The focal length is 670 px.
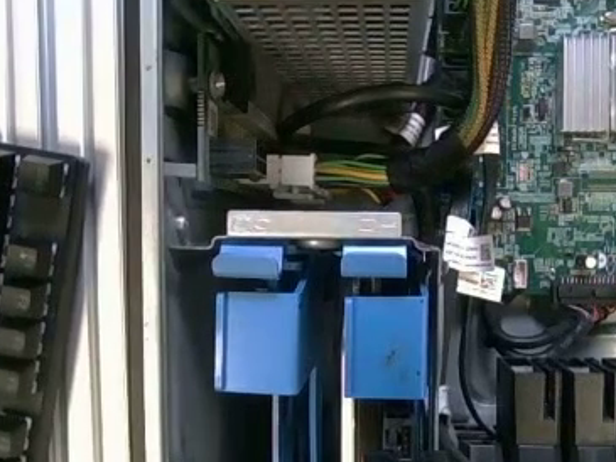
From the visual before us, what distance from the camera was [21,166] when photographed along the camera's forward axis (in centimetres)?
31.4

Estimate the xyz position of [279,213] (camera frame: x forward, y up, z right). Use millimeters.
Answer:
(171, 4, -7)

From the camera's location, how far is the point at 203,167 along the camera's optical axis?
0.185 meters

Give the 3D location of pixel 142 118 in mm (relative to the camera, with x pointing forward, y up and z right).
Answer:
(161, 26, -39)

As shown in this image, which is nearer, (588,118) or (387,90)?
(387,90)

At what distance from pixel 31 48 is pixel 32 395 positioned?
0.571ft

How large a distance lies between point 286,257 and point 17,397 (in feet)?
0.693

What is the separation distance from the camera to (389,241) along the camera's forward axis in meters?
0.168

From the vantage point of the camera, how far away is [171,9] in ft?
0.560

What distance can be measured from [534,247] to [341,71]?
12.9cm

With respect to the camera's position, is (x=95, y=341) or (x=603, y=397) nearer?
(x=603, y=397)

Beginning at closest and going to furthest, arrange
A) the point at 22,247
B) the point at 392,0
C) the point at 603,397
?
the point at 392,0
the point at 603,397
the point at 22,247

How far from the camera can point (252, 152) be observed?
0.188 meters

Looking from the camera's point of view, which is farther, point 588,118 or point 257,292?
point 588,118

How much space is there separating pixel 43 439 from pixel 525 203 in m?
0.263

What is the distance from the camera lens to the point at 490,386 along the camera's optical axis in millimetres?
302

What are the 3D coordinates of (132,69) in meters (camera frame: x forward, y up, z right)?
(0.345, 0.080, -0.087)

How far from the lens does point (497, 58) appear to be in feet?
0.730

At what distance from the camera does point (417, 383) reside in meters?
0.165

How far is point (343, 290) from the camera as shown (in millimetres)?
172

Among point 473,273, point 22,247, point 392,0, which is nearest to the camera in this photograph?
point 392,0

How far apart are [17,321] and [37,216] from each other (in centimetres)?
5.0

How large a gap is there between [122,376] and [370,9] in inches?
9.71
